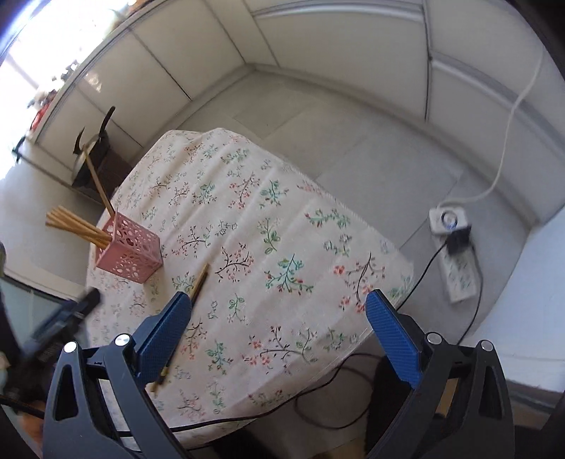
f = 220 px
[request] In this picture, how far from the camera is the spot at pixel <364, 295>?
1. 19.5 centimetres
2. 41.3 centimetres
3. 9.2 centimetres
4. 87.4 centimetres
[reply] 1
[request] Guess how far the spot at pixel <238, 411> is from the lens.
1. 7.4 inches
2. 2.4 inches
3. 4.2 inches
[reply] 1
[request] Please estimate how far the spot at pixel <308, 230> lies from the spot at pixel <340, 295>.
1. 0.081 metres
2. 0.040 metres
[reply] 1
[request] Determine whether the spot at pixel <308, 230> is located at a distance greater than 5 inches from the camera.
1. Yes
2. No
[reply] 1
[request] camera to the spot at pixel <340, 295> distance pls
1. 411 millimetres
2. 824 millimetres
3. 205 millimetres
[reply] 3
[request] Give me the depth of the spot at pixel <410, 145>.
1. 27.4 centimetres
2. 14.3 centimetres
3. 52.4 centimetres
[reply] 3
